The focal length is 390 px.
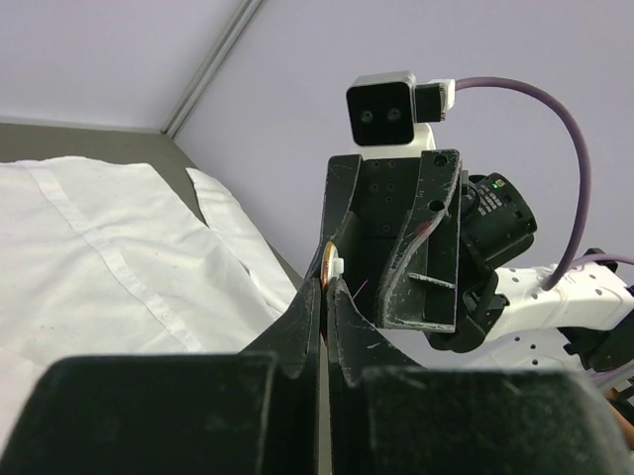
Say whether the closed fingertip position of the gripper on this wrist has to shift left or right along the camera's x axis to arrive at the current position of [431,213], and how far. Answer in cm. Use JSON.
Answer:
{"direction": "right", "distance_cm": 5.5}

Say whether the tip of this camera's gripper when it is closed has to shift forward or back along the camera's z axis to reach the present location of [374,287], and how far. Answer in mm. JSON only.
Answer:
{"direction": "forward", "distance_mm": 73}

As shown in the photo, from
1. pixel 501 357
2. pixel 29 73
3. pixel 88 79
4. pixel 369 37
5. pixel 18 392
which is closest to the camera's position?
pixel 18 392

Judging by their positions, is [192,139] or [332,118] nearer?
[332,118]

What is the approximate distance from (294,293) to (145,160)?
1.300 feet

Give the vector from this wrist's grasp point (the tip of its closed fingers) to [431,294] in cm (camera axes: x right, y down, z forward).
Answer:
(5.8, 1.1, 5.8)

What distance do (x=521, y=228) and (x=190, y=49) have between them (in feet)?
2.507

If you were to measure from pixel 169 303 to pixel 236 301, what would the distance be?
0.113 metres

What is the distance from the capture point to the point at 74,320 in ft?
1.416

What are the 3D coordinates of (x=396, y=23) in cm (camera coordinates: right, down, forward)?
(14.2, -40.9, 72.9)

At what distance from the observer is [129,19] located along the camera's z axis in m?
0.640

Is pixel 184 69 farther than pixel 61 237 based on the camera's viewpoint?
Yes

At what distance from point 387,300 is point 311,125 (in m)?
0.707

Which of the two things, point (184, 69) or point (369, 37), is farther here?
point (184, 69)

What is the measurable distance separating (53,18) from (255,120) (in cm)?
39.5

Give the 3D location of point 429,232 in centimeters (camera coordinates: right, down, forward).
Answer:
(5.3, -0.3, 19.1)

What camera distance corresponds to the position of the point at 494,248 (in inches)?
11.39

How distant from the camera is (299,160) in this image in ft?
2.780

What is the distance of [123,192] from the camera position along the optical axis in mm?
640

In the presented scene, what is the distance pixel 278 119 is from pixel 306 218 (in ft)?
0.737

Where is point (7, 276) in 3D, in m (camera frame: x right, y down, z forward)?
(-0.342, 0.042, 0.416)

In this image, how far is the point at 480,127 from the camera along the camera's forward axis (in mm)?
719

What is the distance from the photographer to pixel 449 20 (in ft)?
2.294

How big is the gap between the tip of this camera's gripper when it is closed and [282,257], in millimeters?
759

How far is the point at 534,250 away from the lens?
0.731 metres

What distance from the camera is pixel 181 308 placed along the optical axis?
0.550 metres

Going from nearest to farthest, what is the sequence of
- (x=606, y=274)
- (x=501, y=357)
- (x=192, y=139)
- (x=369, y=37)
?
(x=606, y=274) → (x=501, y=357) → (x=369, y=37) → (x=192, y=139)
